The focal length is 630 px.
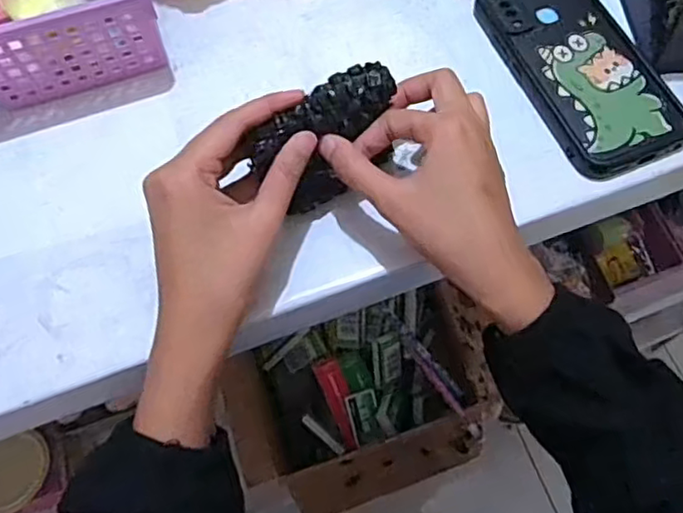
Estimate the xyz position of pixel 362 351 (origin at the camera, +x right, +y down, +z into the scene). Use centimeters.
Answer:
(2.5, 9.1, 63.2)

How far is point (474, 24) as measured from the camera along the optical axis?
16.33 inches

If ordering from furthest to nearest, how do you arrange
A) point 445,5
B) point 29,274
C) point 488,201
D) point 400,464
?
point 400,464 > point 445,5 > point 29,274 > point 488,201

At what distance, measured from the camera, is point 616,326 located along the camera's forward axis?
0.307 meters

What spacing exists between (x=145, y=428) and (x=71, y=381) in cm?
6.0

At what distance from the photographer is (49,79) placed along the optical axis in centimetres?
39.2

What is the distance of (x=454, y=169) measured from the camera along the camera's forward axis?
29.8cm

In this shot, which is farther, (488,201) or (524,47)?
(524,47)

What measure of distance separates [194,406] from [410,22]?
11.12 inches

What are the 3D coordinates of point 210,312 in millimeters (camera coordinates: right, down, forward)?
(-59, 24, 306)

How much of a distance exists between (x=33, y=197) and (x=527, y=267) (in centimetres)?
28.3

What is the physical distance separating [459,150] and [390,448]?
367 millimetres

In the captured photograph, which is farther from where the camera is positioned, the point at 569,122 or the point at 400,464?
the point at 400,464

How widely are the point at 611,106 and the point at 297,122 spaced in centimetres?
19.8

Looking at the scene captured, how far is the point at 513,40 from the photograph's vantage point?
396 mm

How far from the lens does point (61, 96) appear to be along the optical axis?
40.7 cm

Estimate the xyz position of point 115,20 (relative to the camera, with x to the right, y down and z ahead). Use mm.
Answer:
(-128, -137, 369)

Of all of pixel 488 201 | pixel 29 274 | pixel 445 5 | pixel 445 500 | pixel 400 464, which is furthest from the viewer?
pixel 445 500

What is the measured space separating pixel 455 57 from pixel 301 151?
0.503 ft

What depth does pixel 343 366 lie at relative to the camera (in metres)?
0.633

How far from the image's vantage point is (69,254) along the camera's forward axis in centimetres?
37.0

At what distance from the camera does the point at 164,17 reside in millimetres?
431

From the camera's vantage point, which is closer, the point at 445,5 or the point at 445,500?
the point at 445,5
